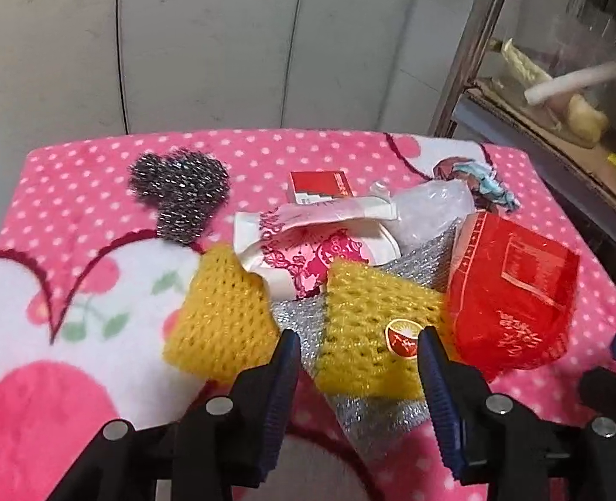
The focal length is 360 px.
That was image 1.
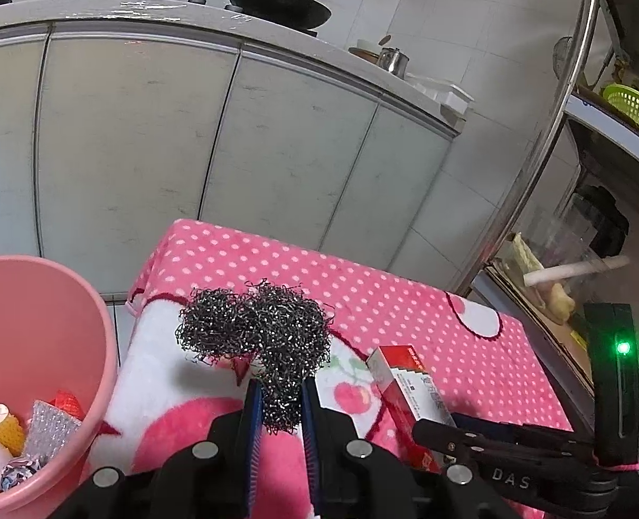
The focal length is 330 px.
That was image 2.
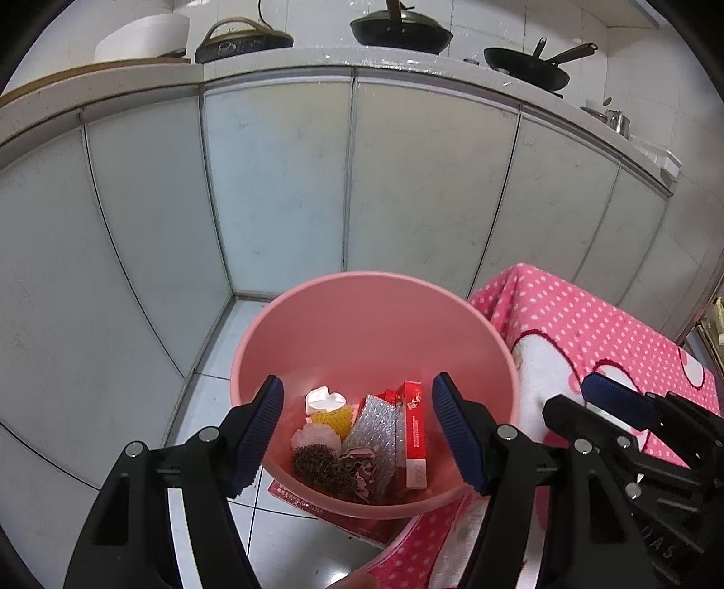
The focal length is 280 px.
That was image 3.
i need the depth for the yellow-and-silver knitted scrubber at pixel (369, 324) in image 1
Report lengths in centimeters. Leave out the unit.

15

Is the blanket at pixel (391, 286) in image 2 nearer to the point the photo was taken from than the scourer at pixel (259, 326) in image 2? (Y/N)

N

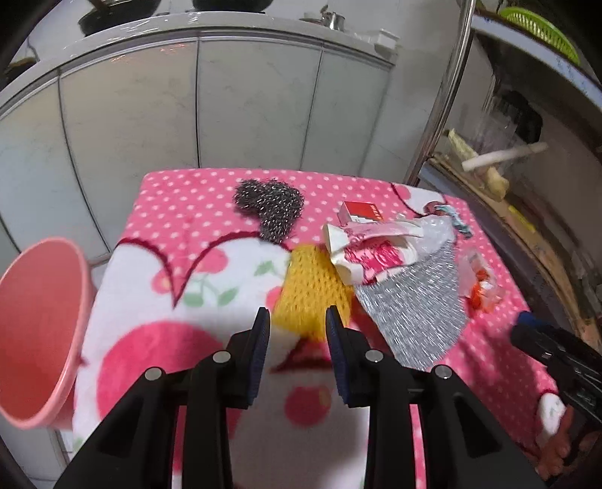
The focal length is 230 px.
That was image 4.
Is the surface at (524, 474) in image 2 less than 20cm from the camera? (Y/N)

Y

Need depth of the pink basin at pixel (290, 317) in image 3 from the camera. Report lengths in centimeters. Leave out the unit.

26

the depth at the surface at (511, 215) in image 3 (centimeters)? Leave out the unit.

65

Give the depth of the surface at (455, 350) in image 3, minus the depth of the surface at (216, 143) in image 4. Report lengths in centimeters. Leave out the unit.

-36

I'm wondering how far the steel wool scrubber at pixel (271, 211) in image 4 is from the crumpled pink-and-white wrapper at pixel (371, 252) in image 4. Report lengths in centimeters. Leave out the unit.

9

